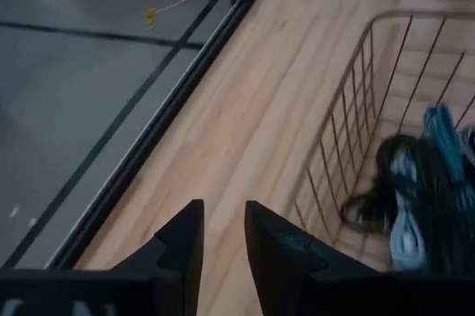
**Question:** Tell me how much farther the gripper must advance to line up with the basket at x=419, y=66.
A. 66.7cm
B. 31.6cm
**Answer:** B

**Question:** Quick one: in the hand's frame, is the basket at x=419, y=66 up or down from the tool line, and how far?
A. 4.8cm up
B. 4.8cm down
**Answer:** A

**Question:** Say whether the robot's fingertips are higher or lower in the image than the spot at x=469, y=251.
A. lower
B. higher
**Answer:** B

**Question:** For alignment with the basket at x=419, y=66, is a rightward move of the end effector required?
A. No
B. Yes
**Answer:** B

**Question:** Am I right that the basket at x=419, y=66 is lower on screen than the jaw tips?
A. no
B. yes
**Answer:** A

